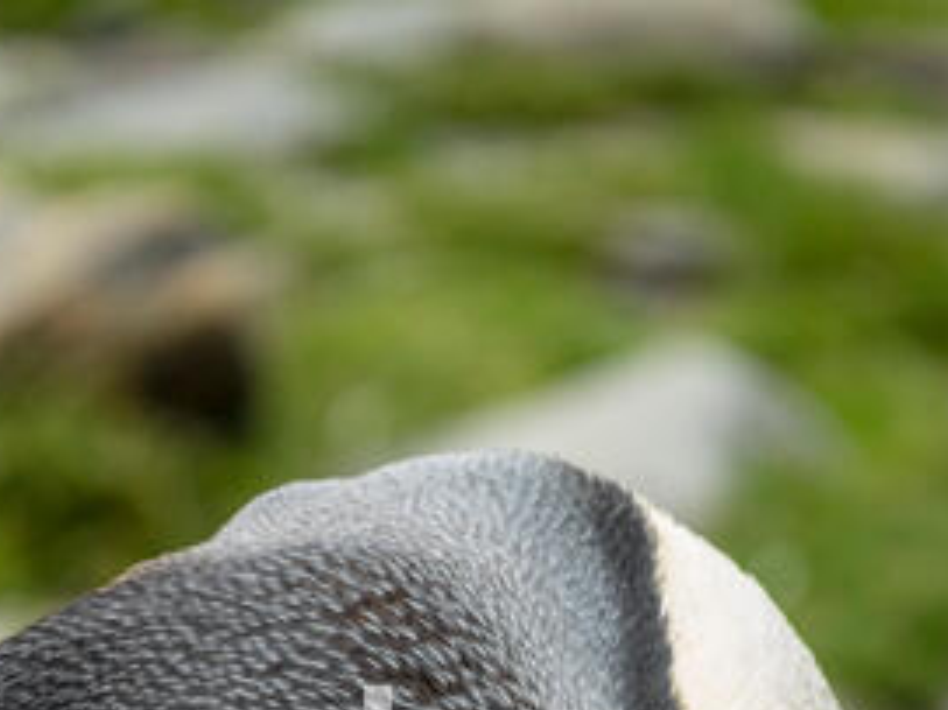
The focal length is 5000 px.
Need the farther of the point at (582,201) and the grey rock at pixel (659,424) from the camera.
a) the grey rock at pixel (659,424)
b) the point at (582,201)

b) the point at (582,201)

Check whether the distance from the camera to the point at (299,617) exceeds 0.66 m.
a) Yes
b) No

a) Yes

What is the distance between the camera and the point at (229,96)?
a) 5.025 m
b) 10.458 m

a) 5.025 m

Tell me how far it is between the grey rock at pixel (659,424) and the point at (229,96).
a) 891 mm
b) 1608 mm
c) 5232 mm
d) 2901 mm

b) 1608 mm

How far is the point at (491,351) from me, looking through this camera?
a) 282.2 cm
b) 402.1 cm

b) 402.1 cm

